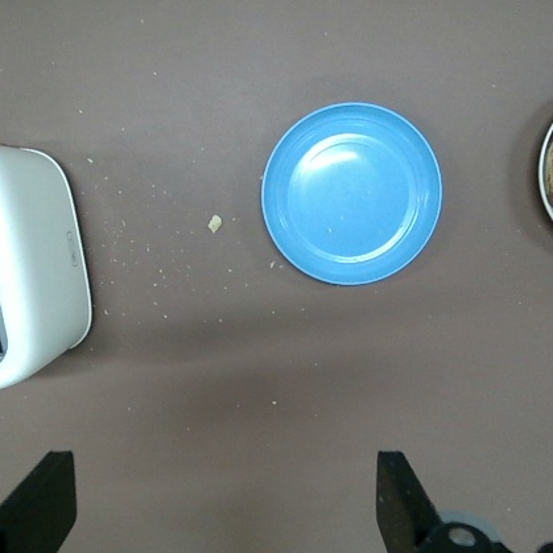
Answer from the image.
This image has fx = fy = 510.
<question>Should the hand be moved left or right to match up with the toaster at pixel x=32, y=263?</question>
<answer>left</answer>
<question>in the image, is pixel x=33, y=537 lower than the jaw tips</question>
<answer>yes</answer>
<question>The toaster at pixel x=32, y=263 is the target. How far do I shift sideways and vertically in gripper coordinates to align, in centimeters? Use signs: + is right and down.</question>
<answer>[-19, -4]</answer>
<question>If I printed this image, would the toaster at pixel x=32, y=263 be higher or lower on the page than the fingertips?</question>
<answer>higher</answer>
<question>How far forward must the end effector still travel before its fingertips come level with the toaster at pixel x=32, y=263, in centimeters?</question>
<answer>29</answer>
